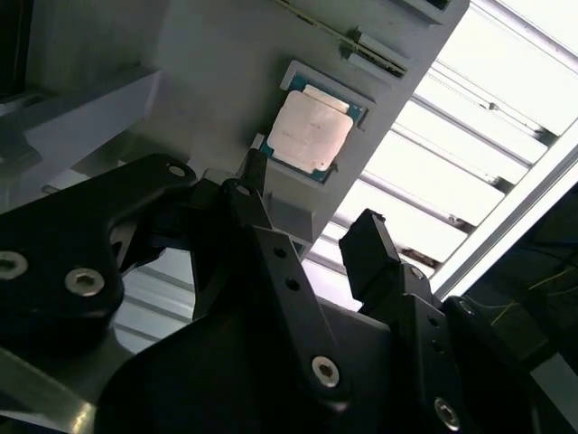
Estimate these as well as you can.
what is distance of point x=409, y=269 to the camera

It's about 12 centimeters away.

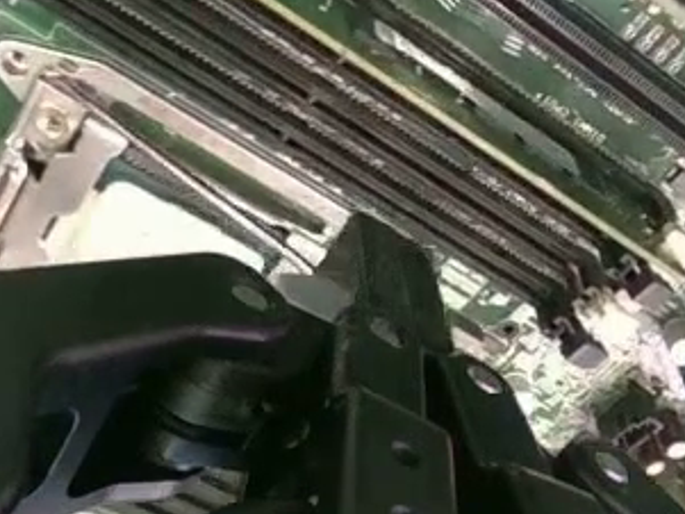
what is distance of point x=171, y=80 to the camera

It's about 18 centimeters away.

